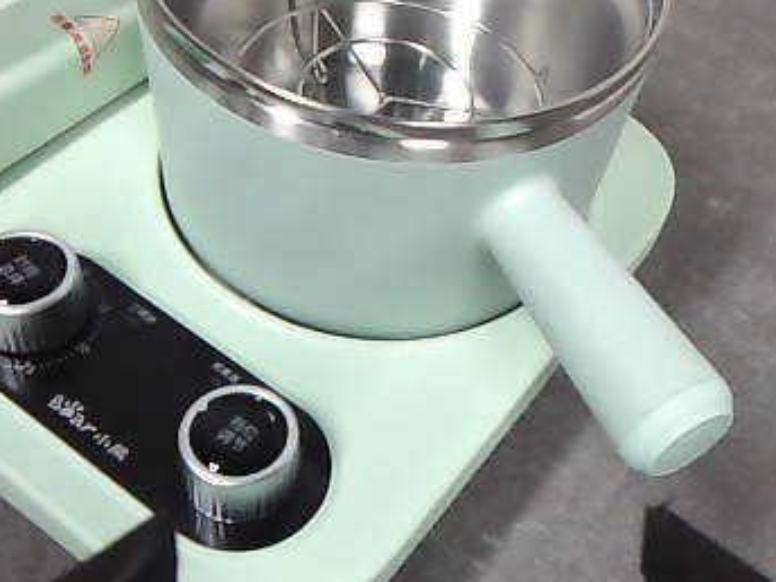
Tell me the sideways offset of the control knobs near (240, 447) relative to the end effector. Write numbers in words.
Left: two inches.
